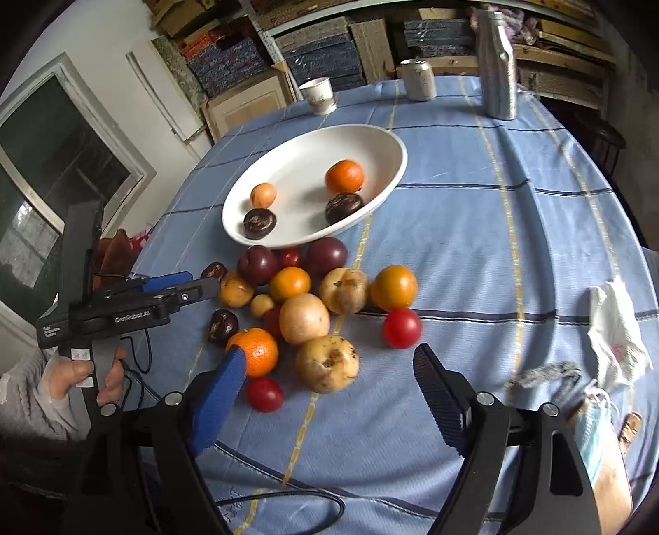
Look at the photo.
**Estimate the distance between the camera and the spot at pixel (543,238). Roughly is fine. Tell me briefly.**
Somewhere near 0.18 m.

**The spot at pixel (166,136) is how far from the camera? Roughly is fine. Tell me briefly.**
1.11 m, roughly.

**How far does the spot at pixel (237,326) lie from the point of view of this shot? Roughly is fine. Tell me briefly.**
0.25 m, roughly.

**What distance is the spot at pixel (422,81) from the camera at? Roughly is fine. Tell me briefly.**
0.36 m.

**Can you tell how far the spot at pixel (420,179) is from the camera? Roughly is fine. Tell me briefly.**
It's about 0.28 m away.

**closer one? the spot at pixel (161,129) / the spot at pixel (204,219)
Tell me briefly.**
The spot at pixel (204,219) is closest.

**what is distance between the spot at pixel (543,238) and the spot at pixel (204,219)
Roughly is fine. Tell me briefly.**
About 0.50 m apart.

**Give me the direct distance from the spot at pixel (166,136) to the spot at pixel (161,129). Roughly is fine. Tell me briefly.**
0.06 m

